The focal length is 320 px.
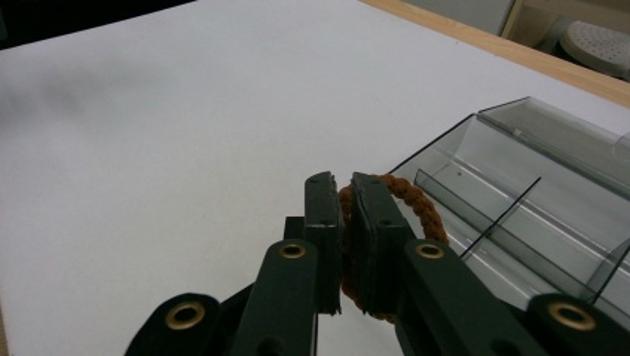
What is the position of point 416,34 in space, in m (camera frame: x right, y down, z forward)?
(0.134, -0.188, 0.422)

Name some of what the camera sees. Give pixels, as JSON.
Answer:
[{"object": "brown braided ring", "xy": [404, 203]}]

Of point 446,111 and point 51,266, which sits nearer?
point 51,266

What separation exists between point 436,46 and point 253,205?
1.021 ft

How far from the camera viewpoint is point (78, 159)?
0.907 feet

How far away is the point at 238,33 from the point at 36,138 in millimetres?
261

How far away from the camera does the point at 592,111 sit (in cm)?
30.6

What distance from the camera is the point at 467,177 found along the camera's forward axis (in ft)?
0.833

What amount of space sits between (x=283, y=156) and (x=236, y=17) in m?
0.307

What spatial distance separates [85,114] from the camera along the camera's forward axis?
1.047 feet

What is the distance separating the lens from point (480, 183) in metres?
0.250

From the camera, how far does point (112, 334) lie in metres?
0.181

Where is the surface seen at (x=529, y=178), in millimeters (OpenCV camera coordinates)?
(156, 1, 232)

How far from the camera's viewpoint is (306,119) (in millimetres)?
307

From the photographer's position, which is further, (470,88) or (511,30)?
(511,30)

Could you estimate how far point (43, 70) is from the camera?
377 millimetres

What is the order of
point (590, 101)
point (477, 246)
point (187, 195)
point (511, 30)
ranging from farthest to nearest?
point (511, 30) → point (590, 101) → point (187, 195) → point (477, 246)

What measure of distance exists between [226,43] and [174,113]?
14.9 cm
